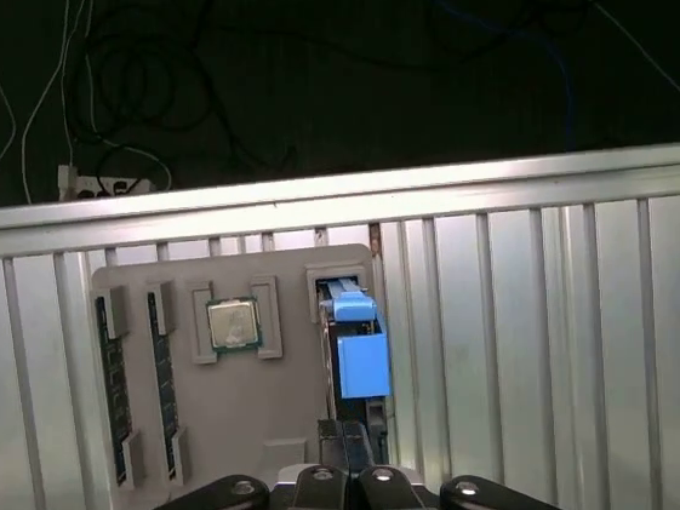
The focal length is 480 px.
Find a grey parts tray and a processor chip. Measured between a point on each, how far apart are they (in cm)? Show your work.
Grey parts tray: pixel (199, 413), depth ≈ 36.1 cm
Processor chip: pixel (234, 328), depth ≈ 34.3 cm
Difference in the image plane ≈ 7.3 cm
Depth difference = 36.1 − 34.3 = 1.8 cm
Distance = √(difference in the image plane² + depth difference²) = √(7.3² + 1.8²) = 7.5 cm
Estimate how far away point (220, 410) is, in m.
0.361
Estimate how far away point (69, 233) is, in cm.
36.1
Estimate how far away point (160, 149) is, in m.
1.186
